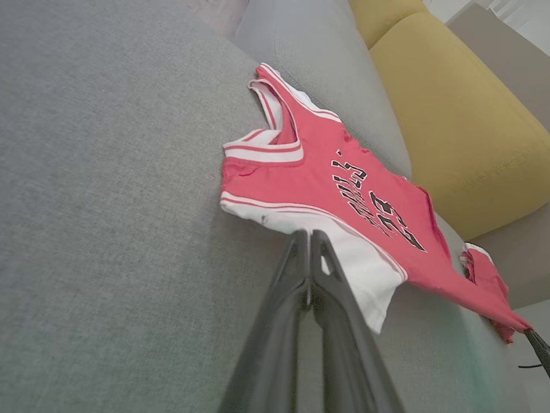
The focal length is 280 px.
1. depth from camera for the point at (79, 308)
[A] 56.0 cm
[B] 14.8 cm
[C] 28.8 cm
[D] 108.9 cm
[B] 14.8 cm
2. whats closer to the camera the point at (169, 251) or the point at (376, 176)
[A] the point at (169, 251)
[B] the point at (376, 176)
[A] the point at (169, 251)
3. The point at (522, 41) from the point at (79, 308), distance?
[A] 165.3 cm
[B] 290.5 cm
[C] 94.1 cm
[A] 165.3 cm
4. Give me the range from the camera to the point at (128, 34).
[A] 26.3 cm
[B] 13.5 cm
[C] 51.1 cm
[A] 26.3 cm
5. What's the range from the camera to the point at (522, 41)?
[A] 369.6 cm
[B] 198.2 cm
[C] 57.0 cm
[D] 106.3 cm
[D] 106.3 cm
